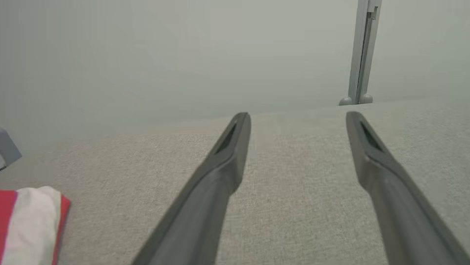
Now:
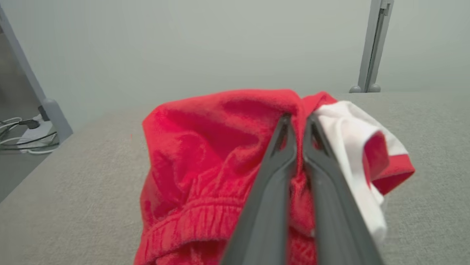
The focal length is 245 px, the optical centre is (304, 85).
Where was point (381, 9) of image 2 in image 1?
[368, 13]
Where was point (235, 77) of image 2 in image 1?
[211, 94]
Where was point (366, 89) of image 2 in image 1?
[357, 100]
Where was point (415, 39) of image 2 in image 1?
[406, 43]
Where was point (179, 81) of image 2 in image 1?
[146, 101]
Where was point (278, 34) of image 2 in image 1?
[257, 44]
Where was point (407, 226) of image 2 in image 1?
out of view
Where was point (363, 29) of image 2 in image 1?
[351, 35]
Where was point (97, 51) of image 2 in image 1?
[48, 70]
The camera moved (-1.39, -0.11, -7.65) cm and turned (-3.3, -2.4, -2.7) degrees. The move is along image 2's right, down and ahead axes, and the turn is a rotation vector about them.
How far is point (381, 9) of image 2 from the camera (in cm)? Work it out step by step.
Same point in image 1: (368, 13)
Lens distortion: small
Without the rotation = (368, 13) rotated by (3.3, 2.4, 2.7) degrees = (384, 0)
Shift in y = 0 - 9 = -9 px, too small to triangulate
Depth ~ 72.7 cm
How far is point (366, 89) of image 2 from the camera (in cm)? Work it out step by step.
Same point in image 1: (357, 100)
Lens distortion: small
Without the rotation = (357, 100) rotated by (3.3, 2.4, 2.7) degrees = (367, 89)
Shift in x = 367 - 366 = 1 px, too small to triangulate
Depth ~ 85.0 cm
